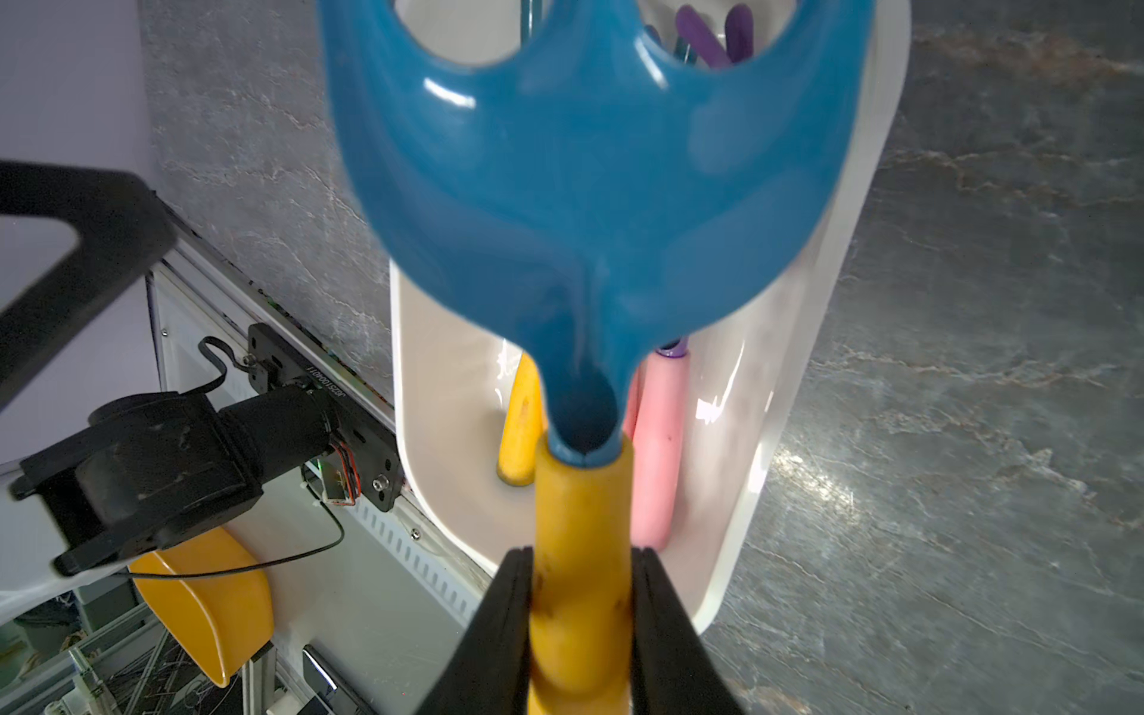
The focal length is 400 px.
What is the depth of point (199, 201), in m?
0.37
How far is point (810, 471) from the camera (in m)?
0.18
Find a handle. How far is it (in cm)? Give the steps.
Position in the image: (581, 562)
Edge pixels: (532, 575), (631, 577)
Apparent size = sqrt((631 - 532)^2 + (577 - 575)^2) = 99 px
Actual size: about 1.8 cm
Distance from the camera = focal length * actual size / apparent size = 400 * 1.8 / 99 = 7.3 cm
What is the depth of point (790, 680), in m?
0.21
